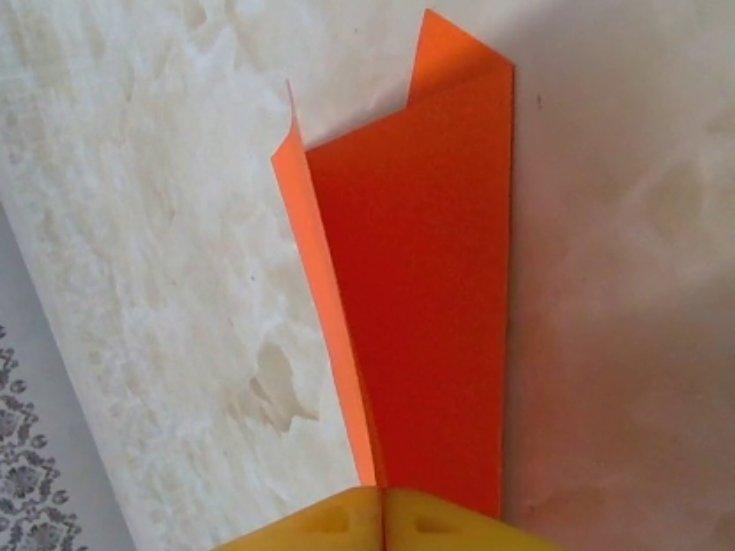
Which way and how far, horizontally and vertically, to line the fingers up with the paper at (419,290)? Answer: right 0.007 metres / up 0.015 metres
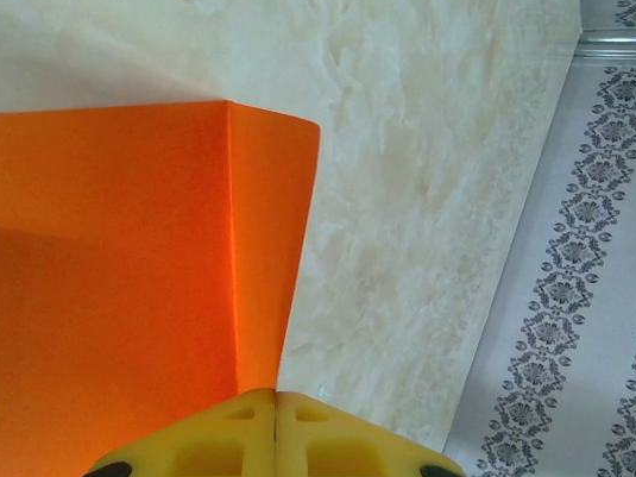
Which way and how far, horizontally and vertically, to line the fingers up with the paper at (77,312)? Answer: left 0.052 metres / up 0.001 metres
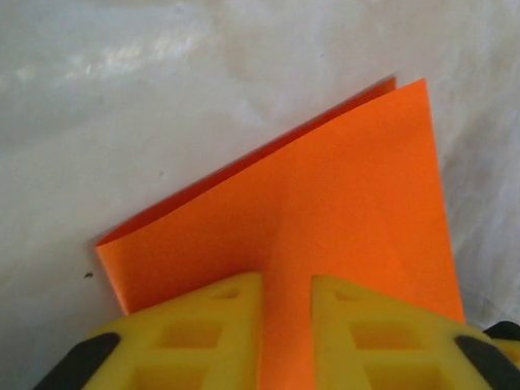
Which way and how far, horizontally and vertically, to line the fingers up with the orange paper at (322,175)? Answer: right 0.009 metres / up 0.018 metres
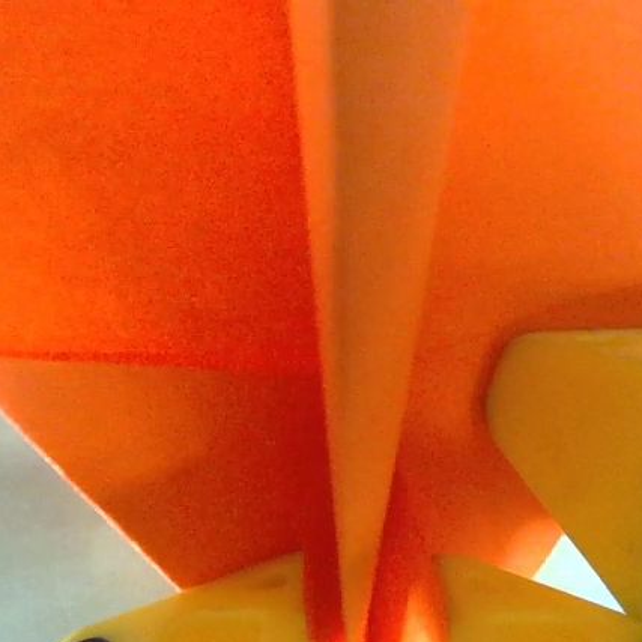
Which way and how far, horizontally and vertically, to line the fingers up with the paper plane at (128,196)? Answer: left 0.029 metres / up 0.060 metres
